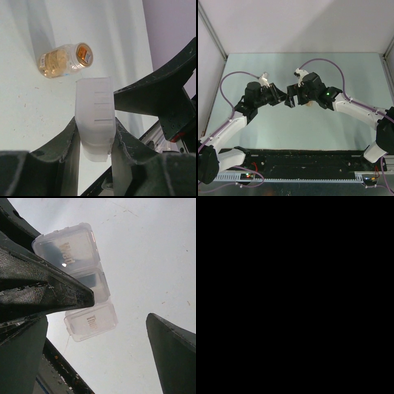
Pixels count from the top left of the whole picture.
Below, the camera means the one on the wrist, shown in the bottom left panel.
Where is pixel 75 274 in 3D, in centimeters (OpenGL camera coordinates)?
(-1.5, 1.5, -12.2)

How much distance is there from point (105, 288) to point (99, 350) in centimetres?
23.4

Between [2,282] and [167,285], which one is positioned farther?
[167,285]

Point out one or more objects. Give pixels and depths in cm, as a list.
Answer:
- box (86, 277): 12.4 cm

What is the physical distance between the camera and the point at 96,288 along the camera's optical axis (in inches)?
5.07

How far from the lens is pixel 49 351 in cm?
39.3

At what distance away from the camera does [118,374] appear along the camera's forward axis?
0.32 metres

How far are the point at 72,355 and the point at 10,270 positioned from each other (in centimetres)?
28.7

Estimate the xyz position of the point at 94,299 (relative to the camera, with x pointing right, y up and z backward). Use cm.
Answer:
(-0.3, -0.3, -13.2)

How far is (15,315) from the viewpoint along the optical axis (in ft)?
0.41

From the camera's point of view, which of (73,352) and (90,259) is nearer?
(90,259)

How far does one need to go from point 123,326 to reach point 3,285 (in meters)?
0.23

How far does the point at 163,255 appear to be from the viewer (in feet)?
0.94

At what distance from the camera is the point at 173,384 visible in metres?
0.10

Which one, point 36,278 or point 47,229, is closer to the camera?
point 36,278

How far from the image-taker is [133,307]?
0.31m

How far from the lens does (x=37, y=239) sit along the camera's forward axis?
0.365 feet

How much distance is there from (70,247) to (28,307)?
0.05 meters
